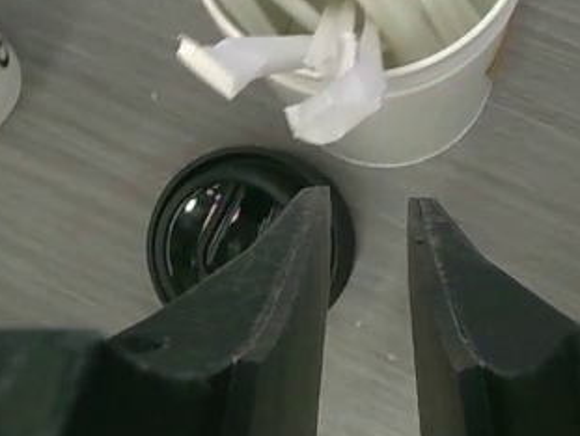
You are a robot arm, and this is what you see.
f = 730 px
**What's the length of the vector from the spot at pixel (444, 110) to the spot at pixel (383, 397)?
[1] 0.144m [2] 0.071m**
1

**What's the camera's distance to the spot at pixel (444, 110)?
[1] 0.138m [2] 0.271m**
2

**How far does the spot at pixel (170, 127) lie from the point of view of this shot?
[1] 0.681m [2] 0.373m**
2

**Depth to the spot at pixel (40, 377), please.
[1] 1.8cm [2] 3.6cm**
2

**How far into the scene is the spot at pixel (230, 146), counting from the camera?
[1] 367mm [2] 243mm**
1

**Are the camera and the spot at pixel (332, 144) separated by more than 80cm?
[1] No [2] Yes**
1

